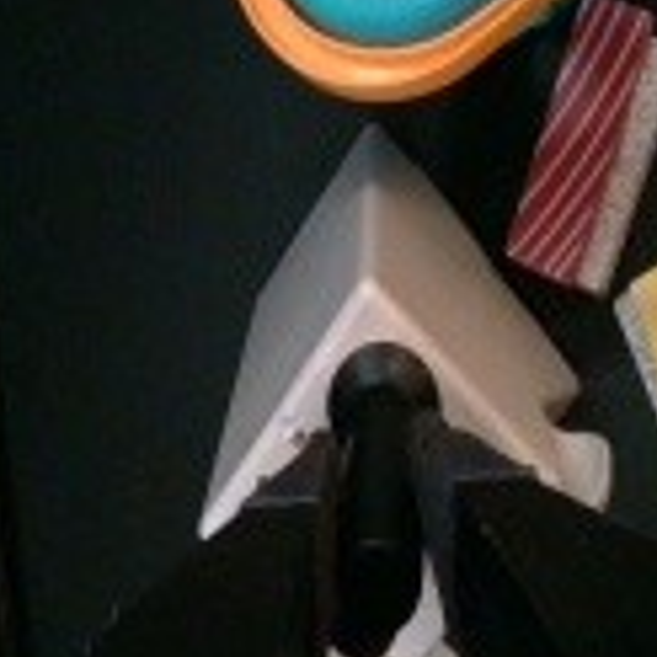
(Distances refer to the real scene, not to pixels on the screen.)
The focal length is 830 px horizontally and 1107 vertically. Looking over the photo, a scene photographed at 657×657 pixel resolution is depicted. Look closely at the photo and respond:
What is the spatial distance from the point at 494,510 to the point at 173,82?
31.3 centimetres

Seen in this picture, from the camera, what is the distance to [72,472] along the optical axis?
39.3cm

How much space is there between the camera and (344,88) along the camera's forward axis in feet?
0.74

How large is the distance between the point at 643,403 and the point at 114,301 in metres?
0.23

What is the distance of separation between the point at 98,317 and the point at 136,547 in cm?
8.3

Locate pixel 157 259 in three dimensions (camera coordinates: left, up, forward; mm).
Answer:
(78, 24, 384)

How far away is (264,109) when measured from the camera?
36.8 cm

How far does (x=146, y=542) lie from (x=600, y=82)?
0.787 ft

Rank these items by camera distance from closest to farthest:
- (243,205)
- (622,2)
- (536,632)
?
(536,632), (622,2), (243,205)

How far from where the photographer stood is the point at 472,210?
331 millimetres

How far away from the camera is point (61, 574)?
392mm

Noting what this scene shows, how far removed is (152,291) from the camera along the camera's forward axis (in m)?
0.38

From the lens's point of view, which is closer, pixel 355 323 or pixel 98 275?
pixel 355 323

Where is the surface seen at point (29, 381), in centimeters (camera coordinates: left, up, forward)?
(14.5, -2.0, 40.6)

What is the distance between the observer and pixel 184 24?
0.39 metres

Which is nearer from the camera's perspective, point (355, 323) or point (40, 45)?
point (355, 323)

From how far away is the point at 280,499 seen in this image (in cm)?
11.7
